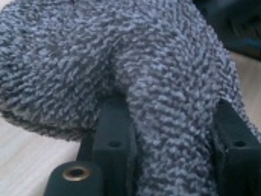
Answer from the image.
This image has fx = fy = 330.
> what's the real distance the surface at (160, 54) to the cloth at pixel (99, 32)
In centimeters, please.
2.0 centimeters.
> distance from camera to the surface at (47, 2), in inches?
4.5 inches.
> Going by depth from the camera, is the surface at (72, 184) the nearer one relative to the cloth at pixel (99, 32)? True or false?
True.
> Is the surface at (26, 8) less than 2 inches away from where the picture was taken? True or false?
False.
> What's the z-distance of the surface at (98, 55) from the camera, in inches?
3.8 inches.
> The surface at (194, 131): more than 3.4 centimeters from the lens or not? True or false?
True.
